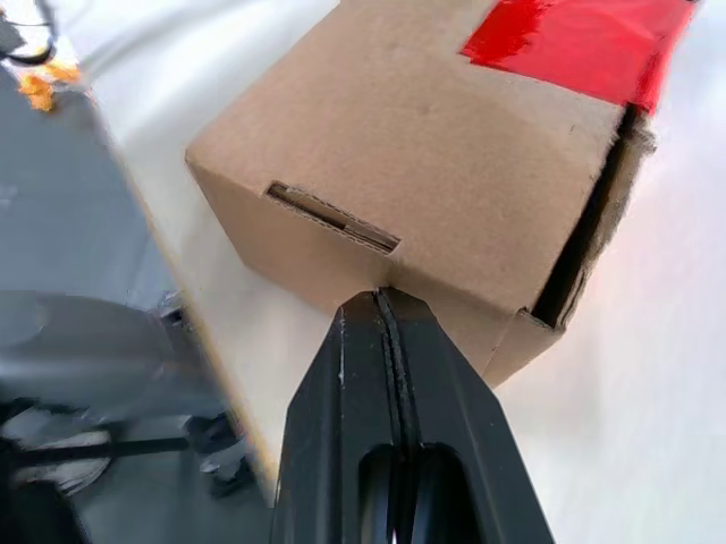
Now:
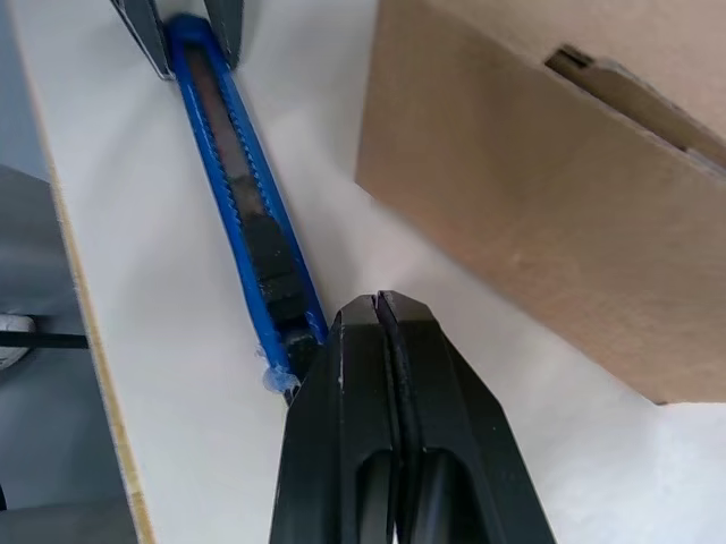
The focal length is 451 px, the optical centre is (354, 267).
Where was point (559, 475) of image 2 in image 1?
[569, 412]
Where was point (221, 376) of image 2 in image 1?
[292, 384]
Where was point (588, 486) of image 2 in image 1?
[595, 417]
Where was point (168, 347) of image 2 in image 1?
[249, 370]
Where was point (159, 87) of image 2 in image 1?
hidden
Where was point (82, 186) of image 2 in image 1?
[169, 269]
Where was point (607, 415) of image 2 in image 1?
[599, 359]
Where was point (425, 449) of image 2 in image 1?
on the gripper
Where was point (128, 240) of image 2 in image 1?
[208, 301]
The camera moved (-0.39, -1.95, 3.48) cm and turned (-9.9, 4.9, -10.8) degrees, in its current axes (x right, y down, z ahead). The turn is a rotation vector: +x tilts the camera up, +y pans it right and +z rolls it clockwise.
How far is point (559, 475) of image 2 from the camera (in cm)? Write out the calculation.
Match in image 1: (569, 412)
Lens distortion: small
Corrected for the turn = (569, 412) rotated by (9.9, -4.9, 10.8) degrees = (494, 358)
Parallax in y = 358 - 475 = -117 px
Pixels from centre = 358 - 267 = 91 px
Depth = (focal length × move down - pixels from centre × move ahead) / parallax = (451 × (-1.95) - 91 × 3.48) / (-117) = (-879.45 - 316.68) / (-117) = -1196.13 / (-117) = 10.2 cm
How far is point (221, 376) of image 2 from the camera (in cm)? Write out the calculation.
Match in image 1: (292, 384)
Lens distortion: small
Corrected for the turn = (292, 384) rotated by (9.9, -4.9, 10.8) degrees = (241, 288)
Parallax in y = 288 - 376 = -88 px
Pixels from centre = 288 - 267 = 21 px
Depth = (focal length × move down - pixels from centre × move ahead) / parallax = (451 × (-1.95) - 21 × 3.48) / (-88) = (-879.45 - 73.08) / (-88) = -952.53 / (-88) = 10.8 cm
